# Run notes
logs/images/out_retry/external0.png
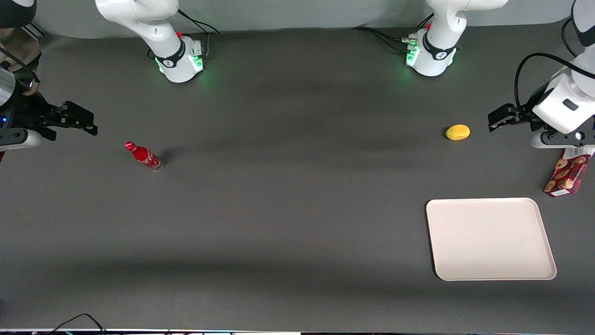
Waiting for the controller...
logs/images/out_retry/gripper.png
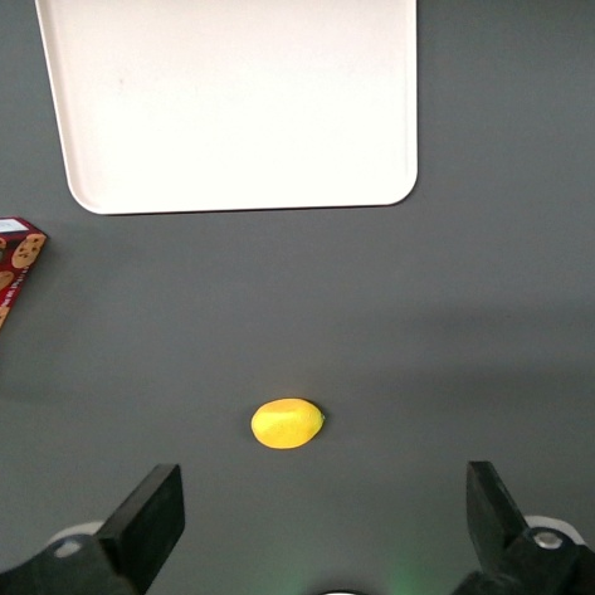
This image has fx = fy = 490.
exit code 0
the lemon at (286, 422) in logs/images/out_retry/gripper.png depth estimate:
56.1 cm.
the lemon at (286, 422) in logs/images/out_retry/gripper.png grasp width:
5.9 cm.
